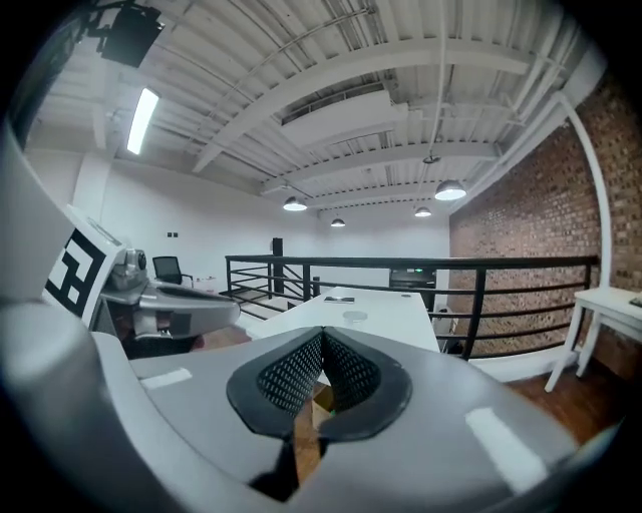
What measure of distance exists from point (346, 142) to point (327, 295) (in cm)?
282.4

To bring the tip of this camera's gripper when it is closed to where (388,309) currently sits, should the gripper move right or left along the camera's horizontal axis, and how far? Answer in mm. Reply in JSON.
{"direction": "right", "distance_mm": 323}

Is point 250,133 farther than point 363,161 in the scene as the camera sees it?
No

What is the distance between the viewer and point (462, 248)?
373.4 cm

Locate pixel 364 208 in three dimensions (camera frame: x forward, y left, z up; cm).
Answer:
(606.9, -177.3, 186.0)

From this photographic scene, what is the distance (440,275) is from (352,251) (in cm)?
378.9

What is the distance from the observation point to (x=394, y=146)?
240.4 centimetres

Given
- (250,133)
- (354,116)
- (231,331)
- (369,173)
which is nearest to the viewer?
(354,116)

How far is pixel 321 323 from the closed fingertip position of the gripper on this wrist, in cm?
49.5

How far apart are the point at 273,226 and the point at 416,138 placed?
431.5 centimetres

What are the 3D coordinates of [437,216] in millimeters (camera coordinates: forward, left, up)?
(4862, -4394, 1385)

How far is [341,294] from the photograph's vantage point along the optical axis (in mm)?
945

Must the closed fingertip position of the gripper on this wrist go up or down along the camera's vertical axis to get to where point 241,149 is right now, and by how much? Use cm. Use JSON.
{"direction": "up", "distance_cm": 212.9}

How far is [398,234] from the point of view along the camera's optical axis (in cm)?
552.6

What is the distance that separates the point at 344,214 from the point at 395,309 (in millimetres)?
6173

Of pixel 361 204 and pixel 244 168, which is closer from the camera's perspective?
pixel 244 168

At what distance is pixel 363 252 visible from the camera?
20.207 feet

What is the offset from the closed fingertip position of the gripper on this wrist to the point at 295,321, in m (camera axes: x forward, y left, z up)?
(0.461, 0.099, -0.217)

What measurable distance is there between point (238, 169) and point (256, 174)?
49.6cm

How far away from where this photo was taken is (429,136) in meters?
1.943

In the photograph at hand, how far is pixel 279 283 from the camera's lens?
2995 mm

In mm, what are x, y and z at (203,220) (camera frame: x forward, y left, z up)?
(2809, 2632, 717)

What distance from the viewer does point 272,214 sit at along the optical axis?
457.9cm

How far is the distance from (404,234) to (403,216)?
71.0 centimetres

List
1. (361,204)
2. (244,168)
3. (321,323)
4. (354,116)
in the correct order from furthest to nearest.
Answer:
(361,204)
(244,168)
(354,116)
(321,323)

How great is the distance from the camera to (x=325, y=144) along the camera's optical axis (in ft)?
6.793

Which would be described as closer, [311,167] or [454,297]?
[311,167]
